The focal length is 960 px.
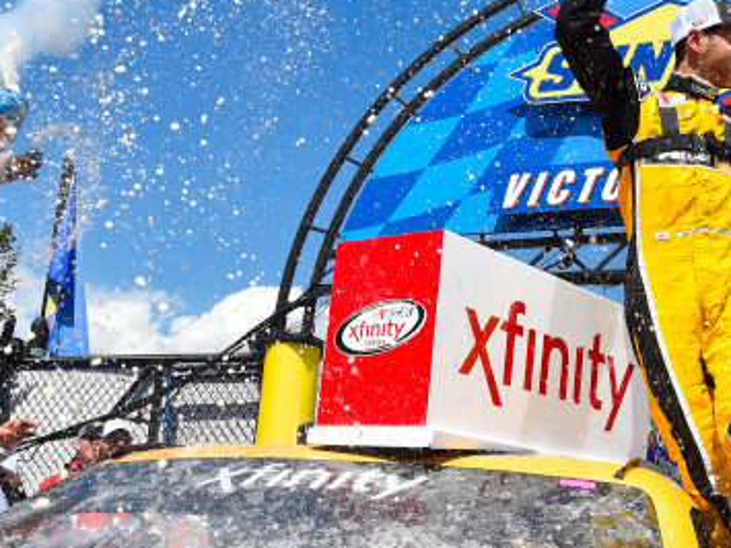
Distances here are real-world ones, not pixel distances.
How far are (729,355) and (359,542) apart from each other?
4.05 feet

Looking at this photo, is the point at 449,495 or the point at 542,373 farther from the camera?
the point at 542,373

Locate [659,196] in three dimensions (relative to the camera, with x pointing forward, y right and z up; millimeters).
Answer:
(2754, 831, 217)

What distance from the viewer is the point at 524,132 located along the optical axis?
9.67m

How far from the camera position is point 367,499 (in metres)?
1.97

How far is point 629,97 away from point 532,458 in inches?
51.3

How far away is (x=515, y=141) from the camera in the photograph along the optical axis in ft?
31.7

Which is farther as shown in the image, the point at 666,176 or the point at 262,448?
the point at 666,176

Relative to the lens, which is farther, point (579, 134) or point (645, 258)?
point (579, 134)

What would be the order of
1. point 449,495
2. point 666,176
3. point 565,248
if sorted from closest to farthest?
point 449,495 < point 666,176 < point 565,248

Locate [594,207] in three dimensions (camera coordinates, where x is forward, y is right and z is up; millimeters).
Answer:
(9029, 2118, 619)

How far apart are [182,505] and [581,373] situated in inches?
55.1

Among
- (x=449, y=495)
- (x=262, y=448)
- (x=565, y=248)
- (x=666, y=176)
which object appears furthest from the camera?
(x=565, y=248)

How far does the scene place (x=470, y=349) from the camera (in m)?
2.61

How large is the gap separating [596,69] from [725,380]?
3.22 feet

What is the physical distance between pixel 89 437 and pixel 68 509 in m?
4.98

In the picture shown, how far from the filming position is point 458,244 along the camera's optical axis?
101 inches

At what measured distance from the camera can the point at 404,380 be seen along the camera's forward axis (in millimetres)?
2486

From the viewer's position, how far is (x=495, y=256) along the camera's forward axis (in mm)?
2717

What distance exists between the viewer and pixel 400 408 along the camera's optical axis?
2.42m

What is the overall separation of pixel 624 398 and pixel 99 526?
1.84 m

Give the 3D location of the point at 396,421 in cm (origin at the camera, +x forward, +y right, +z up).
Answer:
(241, 8, -37)

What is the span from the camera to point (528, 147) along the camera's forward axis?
31.4ft
